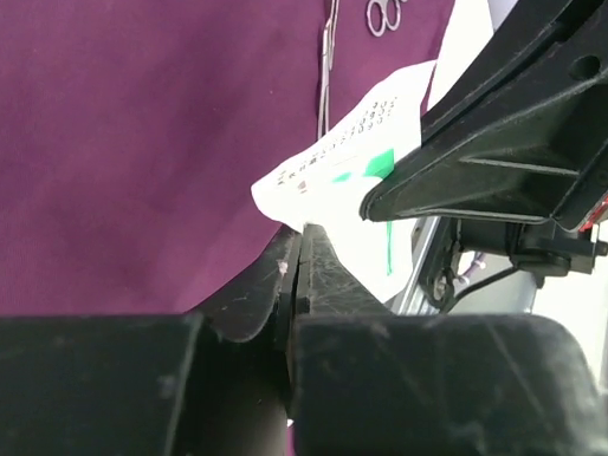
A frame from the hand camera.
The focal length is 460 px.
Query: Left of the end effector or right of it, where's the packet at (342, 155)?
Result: Right.
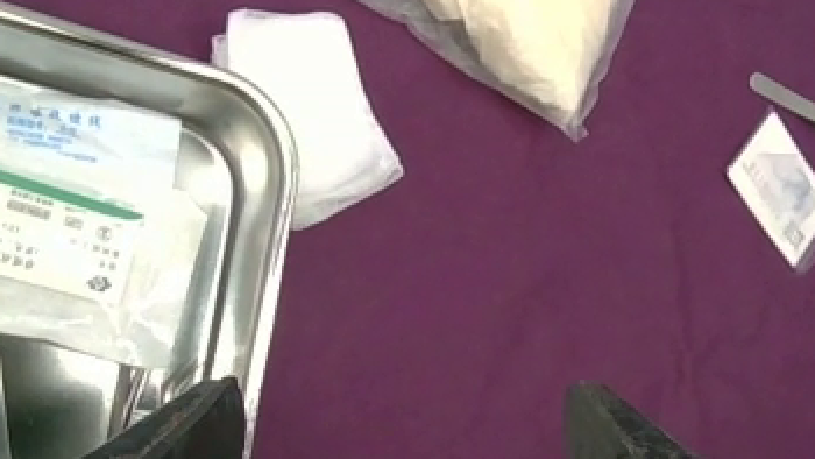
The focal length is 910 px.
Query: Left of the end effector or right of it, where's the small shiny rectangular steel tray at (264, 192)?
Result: Left.
